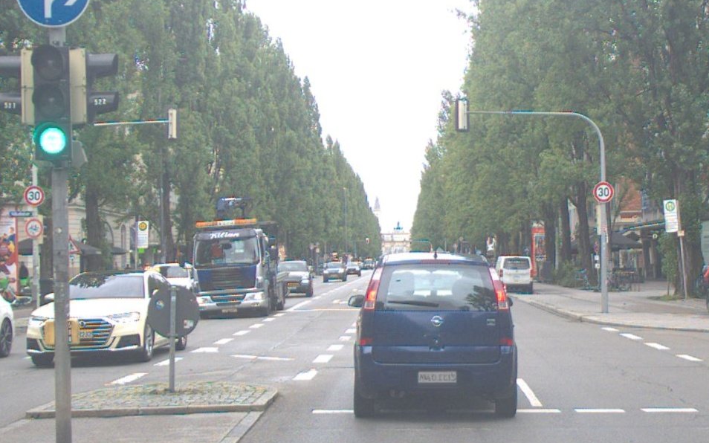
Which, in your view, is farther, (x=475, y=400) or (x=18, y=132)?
(x=18, y=132)

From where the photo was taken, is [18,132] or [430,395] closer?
[430,395]

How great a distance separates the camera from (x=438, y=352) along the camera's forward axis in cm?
1139

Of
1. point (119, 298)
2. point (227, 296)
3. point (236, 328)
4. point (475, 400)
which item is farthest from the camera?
point (227, 296)

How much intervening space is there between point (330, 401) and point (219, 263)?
918 inches

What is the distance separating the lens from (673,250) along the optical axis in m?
44.0

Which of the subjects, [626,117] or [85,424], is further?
[626,117]

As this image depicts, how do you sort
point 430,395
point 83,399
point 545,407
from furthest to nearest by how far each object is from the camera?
point 83,399 > point 545,407 > point 430,395

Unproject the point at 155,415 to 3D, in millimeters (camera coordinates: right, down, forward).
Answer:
(-2066, 1921, 12637)

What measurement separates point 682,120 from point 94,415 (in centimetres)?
3355

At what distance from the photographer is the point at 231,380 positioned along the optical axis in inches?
643

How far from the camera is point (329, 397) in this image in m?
14.2

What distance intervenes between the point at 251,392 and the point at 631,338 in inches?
525

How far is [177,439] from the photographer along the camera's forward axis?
10687 millimetres

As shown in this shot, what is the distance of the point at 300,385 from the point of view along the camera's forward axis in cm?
1568

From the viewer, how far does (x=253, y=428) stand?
11523mm

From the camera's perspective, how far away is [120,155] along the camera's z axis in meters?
56.8

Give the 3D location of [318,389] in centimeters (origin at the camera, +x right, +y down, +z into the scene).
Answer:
(-45, 202, 1518)

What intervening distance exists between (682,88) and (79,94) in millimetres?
27769

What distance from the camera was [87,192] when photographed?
62.8 m

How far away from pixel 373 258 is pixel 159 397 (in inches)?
138

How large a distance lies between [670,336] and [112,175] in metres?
34.9

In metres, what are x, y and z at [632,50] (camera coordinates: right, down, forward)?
(10.24, -6.03, 43.74)
